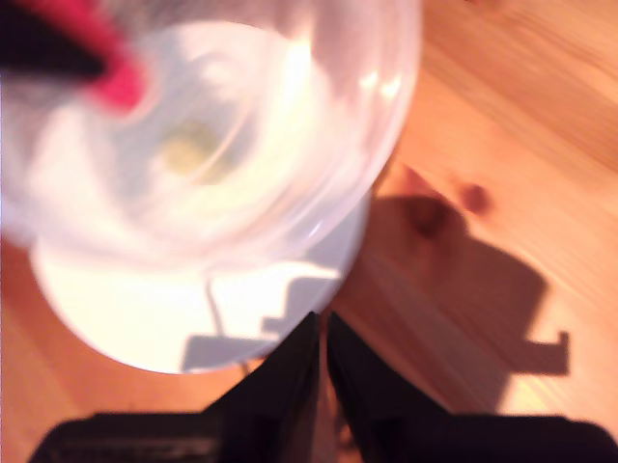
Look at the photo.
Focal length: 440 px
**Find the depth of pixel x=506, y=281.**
223 millimeters

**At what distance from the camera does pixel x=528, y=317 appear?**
218 millimeters

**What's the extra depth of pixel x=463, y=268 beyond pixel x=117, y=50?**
103 millimeters

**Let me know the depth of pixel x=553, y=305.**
216 millimeters

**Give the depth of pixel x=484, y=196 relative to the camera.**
232 millimeters

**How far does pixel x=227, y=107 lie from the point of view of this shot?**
261 millimeters

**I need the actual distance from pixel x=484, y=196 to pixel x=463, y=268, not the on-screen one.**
40 millimeters

